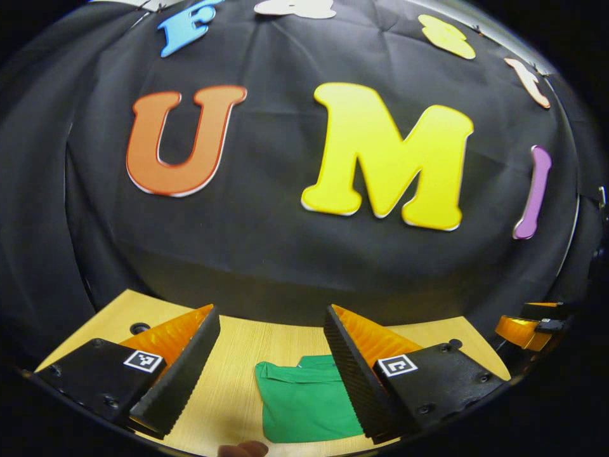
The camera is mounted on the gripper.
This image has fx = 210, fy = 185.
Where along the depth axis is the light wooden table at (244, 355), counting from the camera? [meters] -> 0.323 meters.
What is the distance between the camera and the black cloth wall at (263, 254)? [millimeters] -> 331 millimeters.
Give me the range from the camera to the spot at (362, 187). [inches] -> 12.7 inches.
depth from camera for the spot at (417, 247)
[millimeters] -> 368 millimeters.
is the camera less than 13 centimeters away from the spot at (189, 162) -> No.
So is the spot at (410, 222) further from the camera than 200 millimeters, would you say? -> Yes.
